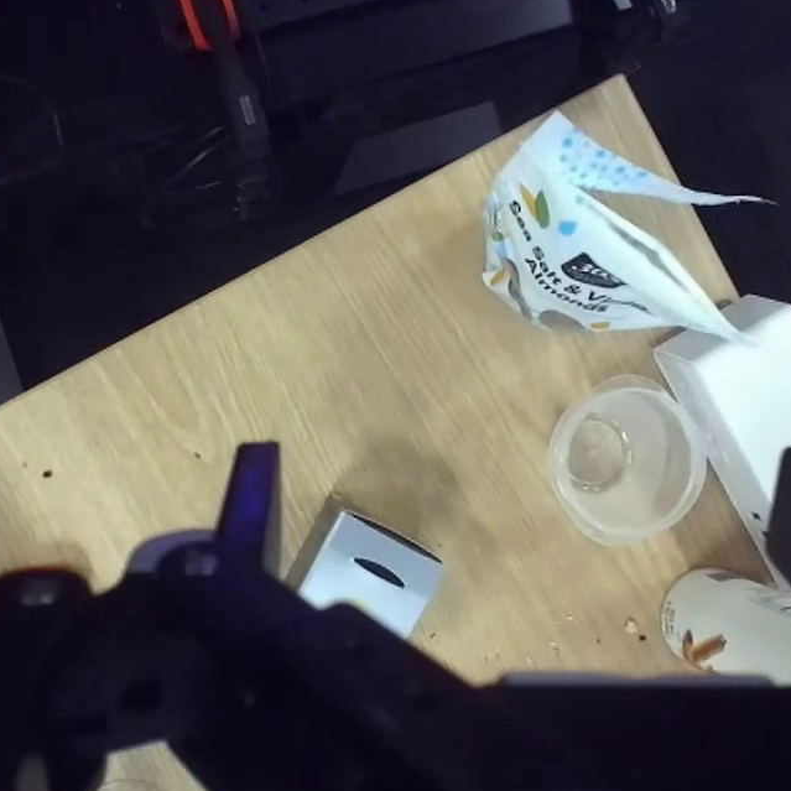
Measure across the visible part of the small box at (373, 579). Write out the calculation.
Real size ≈ 7.5 cm
Edge pixels: (306, 542), (423, 607)
Size in pixels = √((423 − 306)² + (607 − 542)²) = 134 px
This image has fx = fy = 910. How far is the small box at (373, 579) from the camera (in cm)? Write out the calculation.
Distance = focal length × real size / size in pixels = 910 × 7.5 / 134 = 50.9 cm
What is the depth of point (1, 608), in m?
0.103
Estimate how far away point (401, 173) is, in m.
1.299
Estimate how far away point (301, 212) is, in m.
1.298
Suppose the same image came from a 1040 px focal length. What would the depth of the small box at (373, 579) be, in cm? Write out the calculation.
Distance = focal length × real size / size in pixels = 1040 × 7.5 / 134 = 58.2 cm
